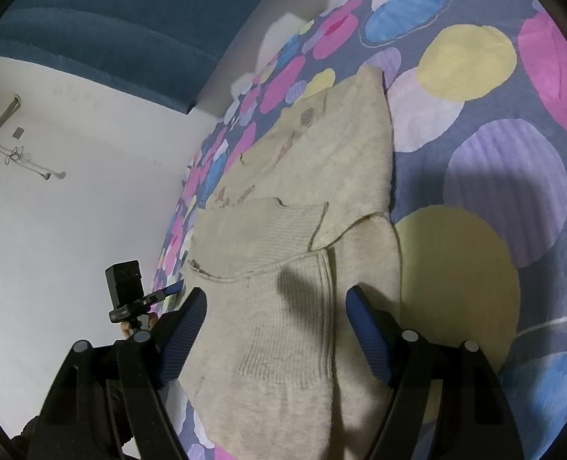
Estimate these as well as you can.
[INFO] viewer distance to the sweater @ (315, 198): 18 cm
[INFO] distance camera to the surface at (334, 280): 13 cm
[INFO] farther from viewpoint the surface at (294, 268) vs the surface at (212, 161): The surface at (212, 161)
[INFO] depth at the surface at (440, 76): 11 cm
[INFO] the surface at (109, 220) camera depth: 101 cm
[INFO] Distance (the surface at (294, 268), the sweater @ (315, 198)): 6 cm
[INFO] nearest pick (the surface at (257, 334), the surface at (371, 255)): The surface at (371, 255)
